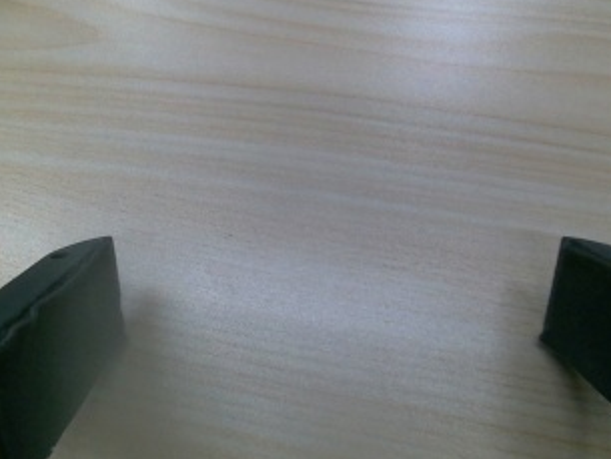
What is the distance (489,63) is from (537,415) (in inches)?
4.00

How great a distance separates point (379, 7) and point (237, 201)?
87 mm

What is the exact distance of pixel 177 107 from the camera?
4.96 inches

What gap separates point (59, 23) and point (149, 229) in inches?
3.37

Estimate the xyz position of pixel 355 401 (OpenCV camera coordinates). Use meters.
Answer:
(0.011, 0.037, 0.094)

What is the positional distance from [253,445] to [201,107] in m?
0.091

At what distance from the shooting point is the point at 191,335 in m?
0.098

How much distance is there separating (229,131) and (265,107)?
0.013 meters

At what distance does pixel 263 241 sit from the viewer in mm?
109

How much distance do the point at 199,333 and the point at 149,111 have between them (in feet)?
0.221

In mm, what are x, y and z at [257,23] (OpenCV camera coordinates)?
(-16, -68, 142)

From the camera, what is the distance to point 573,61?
0.452 feet

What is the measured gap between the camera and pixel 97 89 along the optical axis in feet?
0.421

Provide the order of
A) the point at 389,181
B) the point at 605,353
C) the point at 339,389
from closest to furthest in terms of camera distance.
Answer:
the point at 605,353 < the point at 339,389 < the point at 389,181

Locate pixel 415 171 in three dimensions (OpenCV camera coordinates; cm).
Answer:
(3.0, -1.6, 11.9)

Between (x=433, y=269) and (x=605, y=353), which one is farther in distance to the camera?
(x=433, y=269)

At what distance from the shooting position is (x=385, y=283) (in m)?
0.105

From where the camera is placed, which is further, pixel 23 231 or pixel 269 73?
pixel 269 73

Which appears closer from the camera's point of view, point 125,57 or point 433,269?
point 433,269

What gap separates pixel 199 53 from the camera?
136 mm

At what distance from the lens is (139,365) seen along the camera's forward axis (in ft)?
0.312

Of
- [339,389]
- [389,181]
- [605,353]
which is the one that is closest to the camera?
[605,353]

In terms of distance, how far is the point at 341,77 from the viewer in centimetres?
13.3
